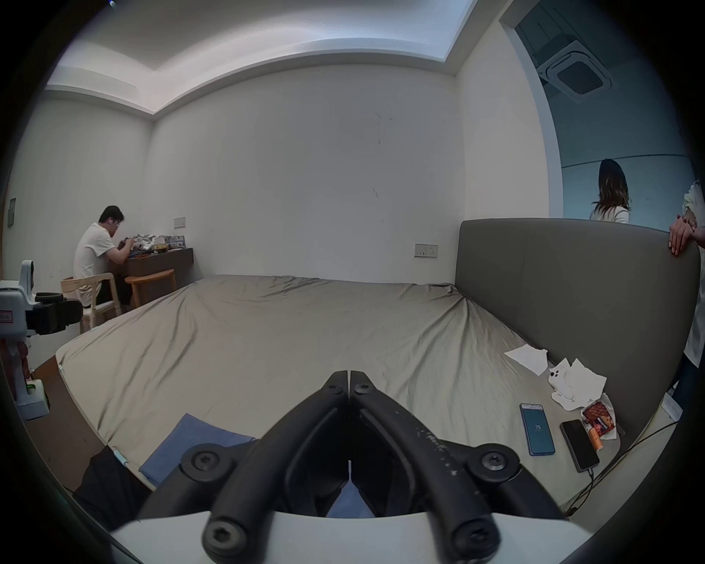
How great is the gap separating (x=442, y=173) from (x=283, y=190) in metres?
1.17

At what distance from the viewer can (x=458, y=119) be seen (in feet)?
3.83

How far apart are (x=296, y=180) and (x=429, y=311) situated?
124.9 cm

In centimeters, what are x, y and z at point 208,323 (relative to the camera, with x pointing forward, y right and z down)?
(73.4, -61.1, 17.4)

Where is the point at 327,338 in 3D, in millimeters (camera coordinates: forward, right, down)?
(714, -88, 198)

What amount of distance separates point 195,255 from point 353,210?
1.46 metres

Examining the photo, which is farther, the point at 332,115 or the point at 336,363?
the point at 332,115

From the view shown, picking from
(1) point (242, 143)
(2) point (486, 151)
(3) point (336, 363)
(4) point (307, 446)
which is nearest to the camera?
(4) point (307, 446)

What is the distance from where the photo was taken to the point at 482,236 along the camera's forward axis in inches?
40.97

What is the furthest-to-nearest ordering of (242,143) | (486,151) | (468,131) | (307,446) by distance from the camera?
(242,143)
(468,131)
(486,151)
(307,446)

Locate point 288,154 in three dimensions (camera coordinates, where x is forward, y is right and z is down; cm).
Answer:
(131.8, -47.6, -95.0)

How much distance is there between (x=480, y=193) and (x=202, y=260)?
225.4 centimetres

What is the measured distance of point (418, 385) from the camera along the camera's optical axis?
48.3cm

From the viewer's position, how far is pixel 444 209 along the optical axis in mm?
1365

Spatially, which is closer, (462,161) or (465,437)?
(465,437)

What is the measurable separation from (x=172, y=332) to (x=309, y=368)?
60.8 centimetres

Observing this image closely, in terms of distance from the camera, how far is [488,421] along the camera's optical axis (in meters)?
0.34

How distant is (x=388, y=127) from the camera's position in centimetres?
123.6

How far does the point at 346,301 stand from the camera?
1.09m

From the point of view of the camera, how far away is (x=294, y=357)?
59.2 cm

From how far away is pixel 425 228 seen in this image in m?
1.41

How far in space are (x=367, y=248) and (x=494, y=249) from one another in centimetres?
84.0
